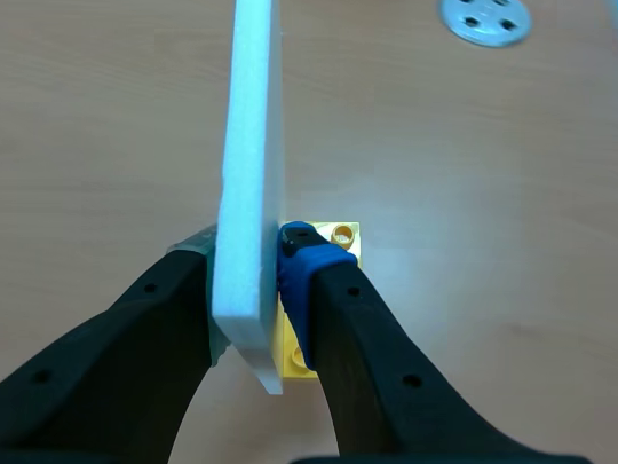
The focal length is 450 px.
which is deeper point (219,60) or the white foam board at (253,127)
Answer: point (219,60)
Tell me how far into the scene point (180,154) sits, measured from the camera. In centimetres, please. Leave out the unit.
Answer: 27.7
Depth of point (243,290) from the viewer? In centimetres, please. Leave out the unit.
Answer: 8.0
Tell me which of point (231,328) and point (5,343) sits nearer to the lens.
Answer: point (231,328)
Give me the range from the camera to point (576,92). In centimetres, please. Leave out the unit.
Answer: 33.4
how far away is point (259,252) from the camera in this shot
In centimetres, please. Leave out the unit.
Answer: 8.3
